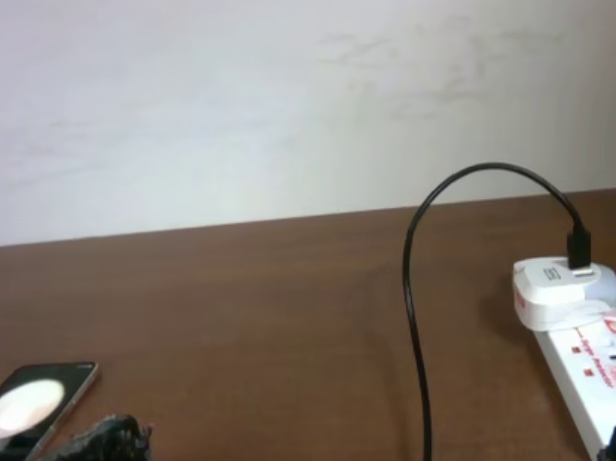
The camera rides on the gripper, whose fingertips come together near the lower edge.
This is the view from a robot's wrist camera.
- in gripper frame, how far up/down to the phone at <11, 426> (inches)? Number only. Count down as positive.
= 6.7
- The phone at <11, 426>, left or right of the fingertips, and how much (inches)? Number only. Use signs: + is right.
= -10.2
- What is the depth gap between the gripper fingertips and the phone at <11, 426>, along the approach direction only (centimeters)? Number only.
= 18.6
